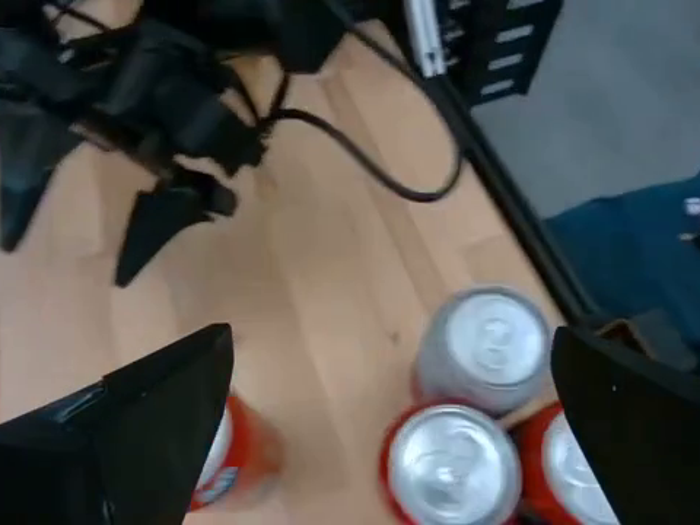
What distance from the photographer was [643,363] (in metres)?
0.083

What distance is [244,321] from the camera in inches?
14.43

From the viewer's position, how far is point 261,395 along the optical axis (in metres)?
0.339

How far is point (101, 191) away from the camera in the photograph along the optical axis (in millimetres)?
430

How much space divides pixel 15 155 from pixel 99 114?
4.6 cm

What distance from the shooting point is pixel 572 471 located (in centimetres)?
20.2

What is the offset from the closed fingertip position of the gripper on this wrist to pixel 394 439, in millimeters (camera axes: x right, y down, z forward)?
(14, 60, 105)

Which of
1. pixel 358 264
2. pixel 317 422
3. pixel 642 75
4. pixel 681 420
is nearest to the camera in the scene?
pixel 681 420

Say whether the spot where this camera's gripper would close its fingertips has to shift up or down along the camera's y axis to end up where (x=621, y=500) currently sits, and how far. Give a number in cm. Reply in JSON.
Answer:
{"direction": "down", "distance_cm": 2.1}

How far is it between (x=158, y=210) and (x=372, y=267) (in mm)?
169

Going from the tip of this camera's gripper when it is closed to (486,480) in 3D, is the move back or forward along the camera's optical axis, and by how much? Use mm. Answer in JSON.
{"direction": "forward", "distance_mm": 93}

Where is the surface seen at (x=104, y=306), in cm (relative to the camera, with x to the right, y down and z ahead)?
(-20.0, 3.6, 37.5)

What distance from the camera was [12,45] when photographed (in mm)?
202

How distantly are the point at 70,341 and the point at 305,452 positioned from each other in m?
0.206

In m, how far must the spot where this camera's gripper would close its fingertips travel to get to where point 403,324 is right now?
0.256

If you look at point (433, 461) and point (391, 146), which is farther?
point (391, 146)

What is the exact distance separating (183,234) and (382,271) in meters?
0.176

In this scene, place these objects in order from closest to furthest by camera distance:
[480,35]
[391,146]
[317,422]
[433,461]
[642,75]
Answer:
[433,461]
[317,422]
[391,146]
[480,35]
[642,75]

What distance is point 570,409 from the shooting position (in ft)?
0.317

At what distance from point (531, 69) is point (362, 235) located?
44.3 cm

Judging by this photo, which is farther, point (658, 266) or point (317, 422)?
point (658, 266)

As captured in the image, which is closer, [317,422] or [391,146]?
[317,422]

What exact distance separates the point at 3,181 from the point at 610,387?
0.278 m

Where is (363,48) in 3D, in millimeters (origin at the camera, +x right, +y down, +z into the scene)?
(14, -229, 508)

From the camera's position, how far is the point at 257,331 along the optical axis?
0.362 meters

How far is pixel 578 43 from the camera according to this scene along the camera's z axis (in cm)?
164.0

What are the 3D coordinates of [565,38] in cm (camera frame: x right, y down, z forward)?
(74.1, -77.2, 164.9)
